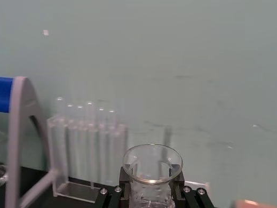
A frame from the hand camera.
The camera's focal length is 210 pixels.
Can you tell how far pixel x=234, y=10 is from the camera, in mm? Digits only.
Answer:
351
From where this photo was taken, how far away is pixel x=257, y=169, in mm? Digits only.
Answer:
413
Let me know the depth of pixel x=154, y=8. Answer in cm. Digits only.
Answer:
38.4
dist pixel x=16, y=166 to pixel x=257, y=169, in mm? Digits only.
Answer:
476
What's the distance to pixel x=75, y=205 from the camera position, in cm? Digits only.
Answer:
45.0
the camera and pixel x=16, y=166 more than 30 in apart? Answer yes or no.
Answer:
no
